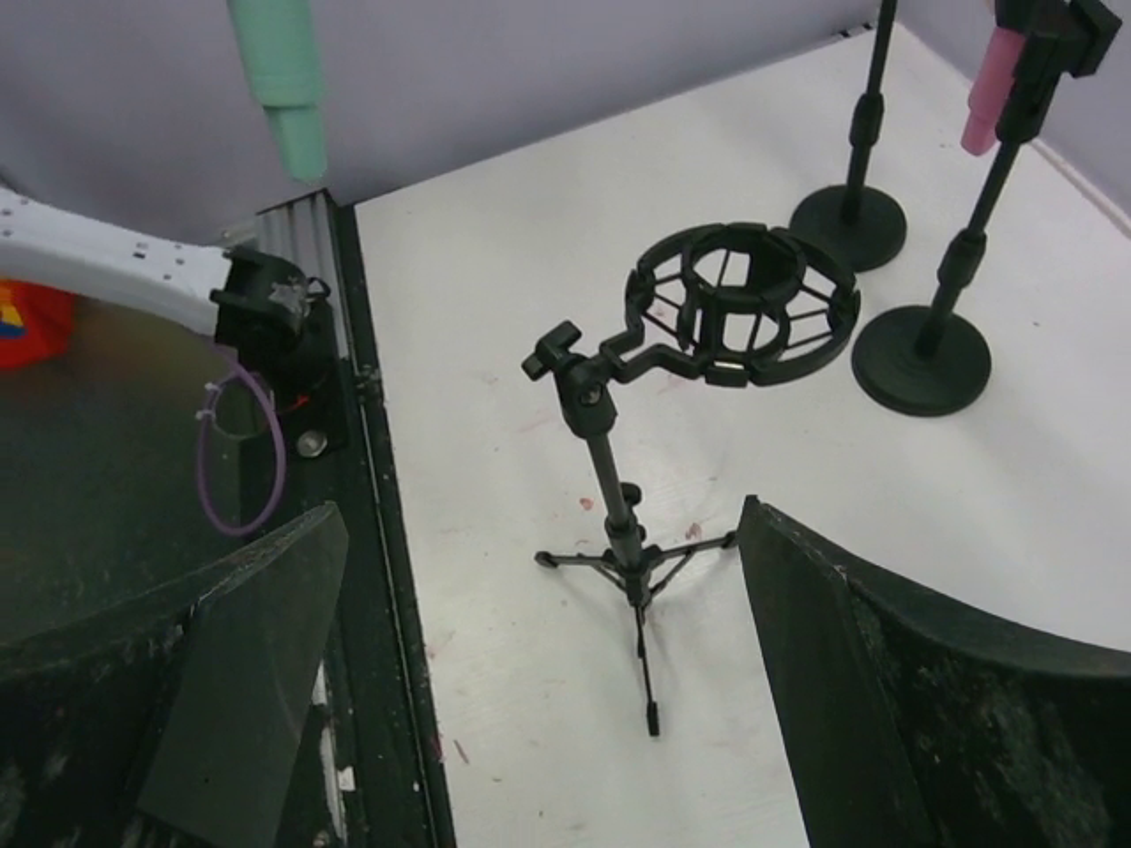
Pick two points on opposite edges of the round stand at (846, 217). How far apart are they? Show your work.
Physical size ≈ 10.7 cm
Edges: (809, 195), (899, 250)
Apparent size = √((899 − 809)² + (250 − 195)²) = 105 px
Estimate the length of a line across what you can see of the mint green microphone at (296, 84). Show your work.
Physical size ≈ 3.0 cm
Edges: (254, 95), (322, 78)
Apparent size = √((322 − 254)² + (95 − 78)²) = 70 px
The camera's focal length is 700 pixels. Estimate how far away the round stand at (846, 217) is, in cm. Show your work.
Depth = focal length × physical size ÷ apparent size = 700 × 10.7 ÷ 105 = 71.3 cm
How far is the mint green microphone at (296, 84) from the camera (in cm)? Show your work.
Depth = focal length × physical size ÷ apparent size = 700 × 3.0 ÷ 70 = 30.0 cm
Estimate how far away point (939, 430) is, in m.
0.564
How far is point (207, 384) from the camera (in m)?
0.739
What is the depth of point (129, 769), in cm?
7.6
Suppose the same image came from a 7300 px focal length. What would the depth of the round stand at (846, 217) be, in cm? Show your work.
Depth = focal length × physical size ÷ apparent size = 7300 × 10.7 ÷ 105 = 743.9 cm
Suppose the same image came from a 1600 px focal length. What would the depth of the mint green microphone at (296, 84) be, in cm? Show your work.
Depth = focal length × physical size ÷ apparent size = 1600 × 3.0 ÷ 70 = 68.6 cm
